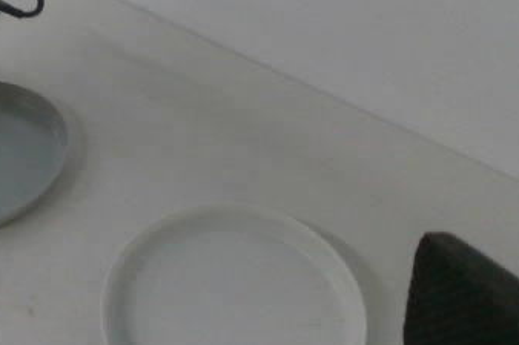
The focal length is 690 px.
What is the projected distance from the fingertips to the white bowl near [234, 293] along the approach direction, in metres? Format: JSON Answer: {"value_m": 0.346}
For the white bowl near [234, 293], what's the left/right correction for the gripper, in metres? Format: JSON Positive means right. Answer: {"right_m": 0.047}
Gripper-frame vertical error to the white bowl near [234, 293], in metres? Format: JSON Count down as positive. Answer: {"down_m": 0.249}
